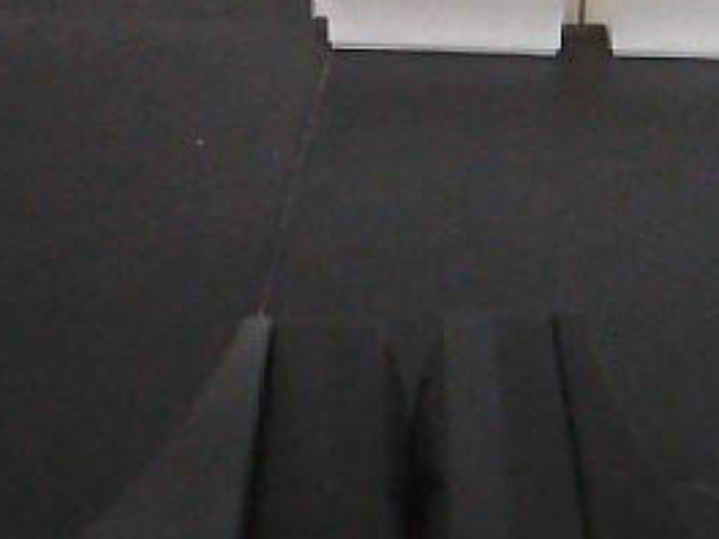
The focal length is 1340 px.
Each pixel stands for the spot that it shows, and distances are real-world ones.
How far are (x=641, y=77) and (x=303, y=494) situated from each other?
0.627 metres

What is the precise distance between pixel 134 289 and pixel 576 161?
0.697 ft

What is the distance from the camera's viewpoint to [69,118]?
649 millimetres

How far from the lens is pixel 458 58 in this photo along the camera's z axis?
716mm

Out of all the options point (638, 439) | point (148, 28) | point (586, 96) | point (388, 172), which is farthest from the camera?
point (148, 28)

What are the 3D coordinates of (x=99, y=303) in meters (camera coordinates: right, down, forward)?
(-0.094, 0.012, 0.503)

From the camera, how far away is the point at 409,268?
0.525 meters

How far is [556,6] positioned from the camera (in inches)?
27.62

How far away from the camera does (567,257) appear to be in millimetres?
532

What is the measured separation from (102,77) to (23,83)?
0.039 m

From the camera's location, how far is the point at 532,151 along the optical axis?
0.616 metres

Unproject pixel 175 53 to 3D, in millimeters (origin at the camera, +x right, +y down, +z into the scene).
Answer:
(-99, -116, 723)

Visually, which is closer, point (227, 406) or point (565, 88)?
point (227, 406)

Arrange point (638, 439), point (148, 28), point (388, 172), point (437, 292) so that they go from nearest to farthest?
point (638, 439) < point (437, 292) < point (388, 172) < point (148, 28)

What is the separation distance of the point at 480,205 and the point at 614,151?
8.5 centimetres

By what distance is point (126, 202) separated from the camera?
57.1cm

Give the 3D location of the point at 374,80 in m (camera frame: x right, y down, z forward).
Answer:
(0.007, -0.097, 0.692)

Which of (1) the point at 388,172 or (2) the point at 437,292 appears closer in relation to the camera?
(2) the point at 437,292

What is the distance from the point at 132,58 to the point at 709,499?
0.419m

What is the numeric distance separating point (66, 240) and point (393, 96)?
19.7 centimetres

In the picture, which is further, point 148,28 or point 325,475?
point 148,28

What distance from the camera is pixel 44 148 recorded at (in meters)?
0.617

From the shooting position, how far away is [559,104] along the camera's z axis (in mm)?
664
